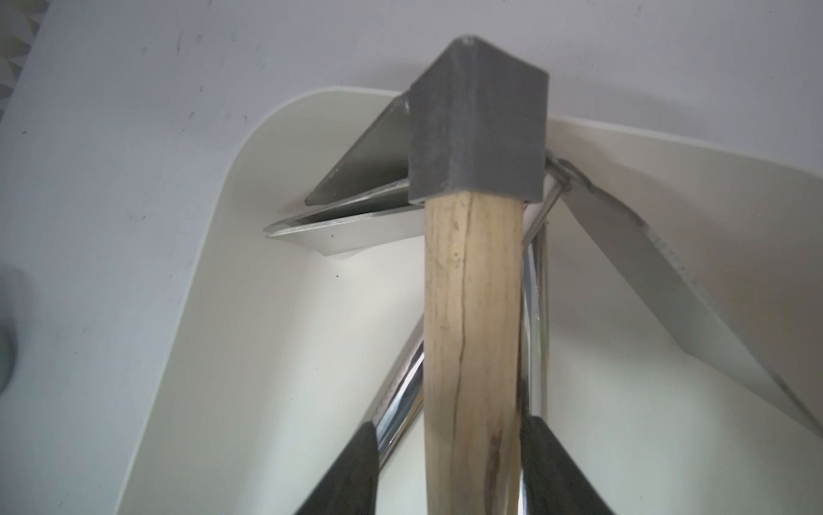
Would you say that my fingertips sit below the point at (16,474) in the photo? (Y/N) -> N
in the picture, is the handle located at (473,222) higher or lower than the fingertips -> higher
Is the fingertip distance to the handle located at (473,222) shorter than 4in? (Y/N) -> Y
